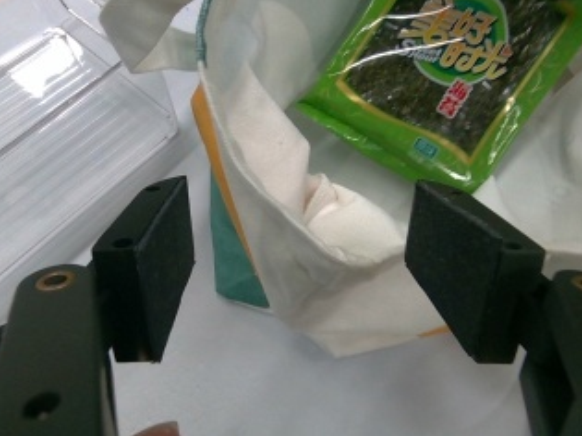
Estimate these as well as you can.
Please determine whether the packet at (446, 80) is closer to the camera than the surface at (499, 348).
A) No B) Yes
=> A) No
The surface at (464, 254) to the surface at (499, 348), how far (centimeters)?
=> 2.0 cm
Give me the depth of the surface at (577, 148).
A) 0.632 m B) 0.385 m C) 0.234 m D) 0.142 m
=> C) 0.234 m
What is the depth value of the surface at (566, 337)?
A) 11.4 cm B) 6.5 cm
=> B) 6.5 cm
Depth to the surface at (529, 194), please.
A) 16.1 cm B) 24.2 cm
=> B) 24.2 cm
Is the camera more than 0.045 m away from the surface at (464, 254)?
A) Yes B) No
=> A) Yes
